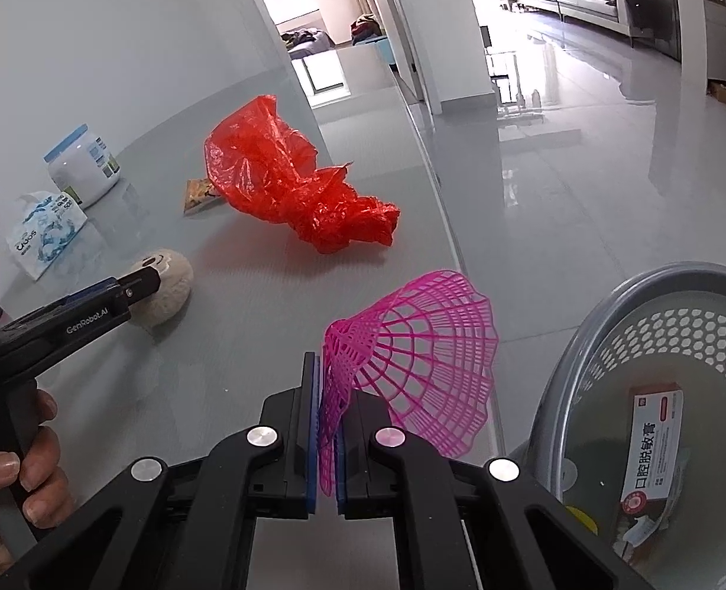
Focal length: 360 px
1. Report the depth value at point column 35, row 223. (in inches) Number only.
17.0
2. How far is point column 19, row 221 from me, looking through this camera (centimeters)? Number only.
41.8
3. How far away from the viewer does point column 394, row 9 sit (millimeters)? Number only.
1735
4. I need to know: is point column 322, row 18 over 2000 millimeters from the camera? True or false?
true
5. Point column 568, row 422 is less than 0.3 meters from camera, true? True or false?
true
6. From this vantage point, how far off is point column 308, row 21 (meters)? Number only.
4.487
